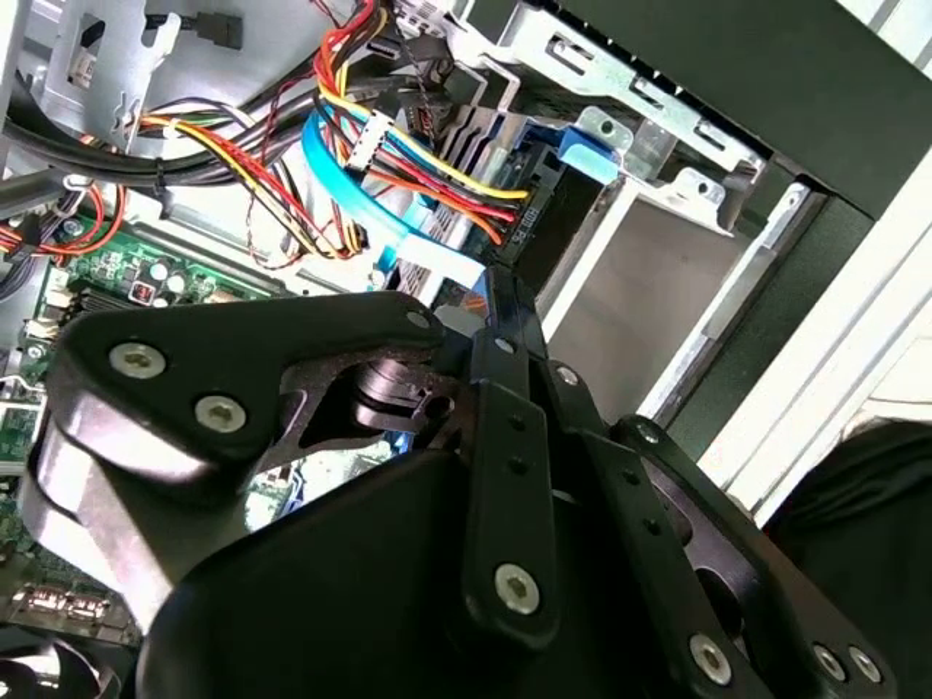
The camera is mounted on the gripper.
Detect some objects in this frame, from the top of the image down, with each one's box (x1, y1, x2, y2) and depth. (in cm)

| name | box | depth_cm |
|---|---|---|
| metal drive bracket | [39, 0, 181, 150] | 22.4 |
| colored wire bundle | [315, 0, 529, 245] | 15.2 |
| metal drive bracket | [492, 3, 763, 172] | 13.7 |
| black cable connector | [194, 13, 243, 51] | 26.5 |
| black cable | [80, 15, 197, 48] | 21.4 |
| black cable | [4, 76, 412, 188] | 19.0 |
| white cable connector | [347, 111, 395, 172] | 14.2 |
| colored wire bundle | [143, 115, 341, 258] | 22.7 |
| colored wire bundle | [0, 185, 127, 256] | 27.5 |
| black cable connector | [4, 214, 42, 265] | 24.1 |
| green circuit board | [0, 232, 269, 463] | 29.0 |

